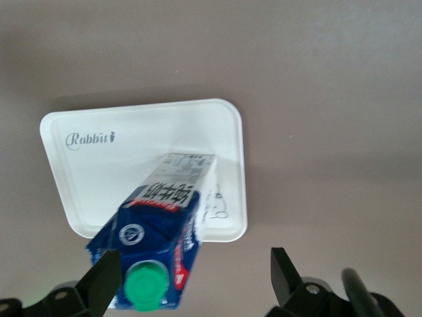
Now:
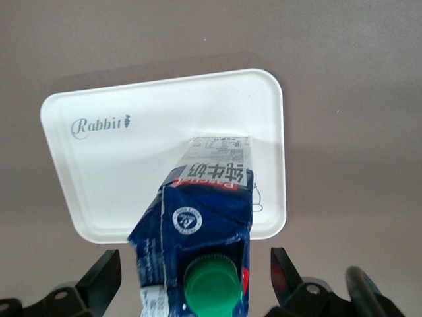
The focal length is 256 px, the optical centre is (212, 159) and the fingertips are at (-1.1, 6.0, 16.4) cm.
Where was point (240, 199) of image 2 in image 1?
[175, 219]
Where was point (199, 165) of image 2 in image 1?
[157, 185]
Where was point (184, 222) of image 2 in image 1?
[129, 235]
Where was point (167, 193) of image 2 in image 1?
[121, 212]
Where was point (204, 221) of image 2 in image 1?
[145, 235]
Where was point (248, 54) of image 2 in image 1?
[213, 85]
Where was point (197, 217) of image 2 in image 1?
[140, 232]
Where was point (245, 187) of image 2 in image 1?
[184, 208]
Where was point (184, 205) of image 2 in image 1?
[132, 222]
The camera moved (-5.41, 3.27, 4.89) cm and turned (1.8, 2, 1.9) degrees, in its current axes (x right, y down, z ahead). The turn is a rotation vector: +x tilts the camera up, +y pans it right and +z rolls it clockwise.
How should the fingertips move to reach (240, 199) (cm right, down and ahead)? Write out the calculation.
In image 1: (175, 219)
Lens distortion: small
With the camera's turn undone = (175, 219) rotated by (-1.8, -2, -1.9) degrees = (168, 229)
Disparity in x = 168 - 240 = -72 px
Pixels from centre = 168 - 212 = -44 px
Depth = (focal length * move right - pixels from centre * move ahead) / disparity = (256 * (-5.41) - (-44) * 4.89) / (-72) = (-1384.96 - (-215.16)) / (-72) = -1169.8 / (-72) = 16.2 cm
Right of the camera = (x - centre x) * depth / focal length = (240 - 212) * 16.2 / 256 = 1.8 cm
Down from the camera = (y - centre y) * depth / focal length = (199 - 159) * 16.2 / 256 = 2.5 cm
Offset = (right, down, depth) - fingertips = (1.8, 2.5, 16.2) - (-1.1, 6.0, 16.4) = (2.9, -3.5, -0.2) cm
Is that point where the fingertips would close? no
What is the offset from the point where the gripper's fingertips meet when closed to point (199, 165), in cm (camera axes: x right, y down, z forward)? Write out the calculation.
In image 1: (157, 185)
Lens distortion: small
With the camera's turn undone = (157, 185) rotated by (-1.8, -2, -1.9) degrees = (148, 195)
Disparity in x = 148 - 199 = -51 px
Pixels from centre = 148 - 212 = -64 px
Depth = (focal length * move right - pixels from centre * move ahead) / disparity = (256 * (-5.41) - (-64) * 4.89) / (-51) = (-1384.96 - (-312.96)) / (-51) = -1072 / (-51) = 21.0 cm
Right of the camera = (x - centre x) * depth / focal length = (199 - 212) * 21.0 / 256 = -1.1 cm
Down from the camera = (y - centre y) * depth / focal length = (165 - 159) * 21.0 / 256 = 0.5 cm
Offset = (right, down, depth) - fingertips = (-1.1, 0.5, 21.0) - (-1.1, 6.0, 16.4) = (0.0, -5.5, 4.6) cm
Is that point where the fingertips would close? no
